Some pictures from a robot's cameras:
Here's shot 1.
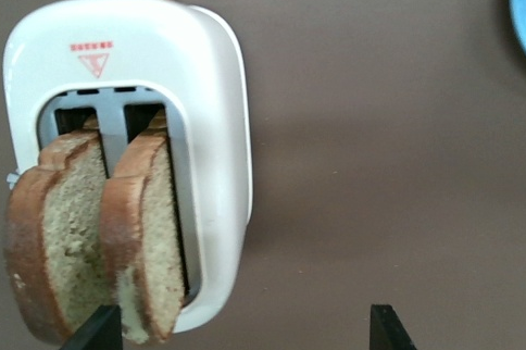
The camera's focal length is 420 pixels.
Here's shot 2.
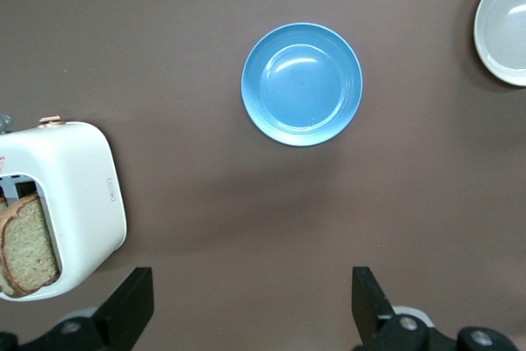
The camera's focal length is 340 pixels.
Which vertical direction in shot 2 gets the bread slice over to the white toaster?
Up

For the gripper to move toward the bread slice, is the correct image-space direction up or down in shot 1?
Up

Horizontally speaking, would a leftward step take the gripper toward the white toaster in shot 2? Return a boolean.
True

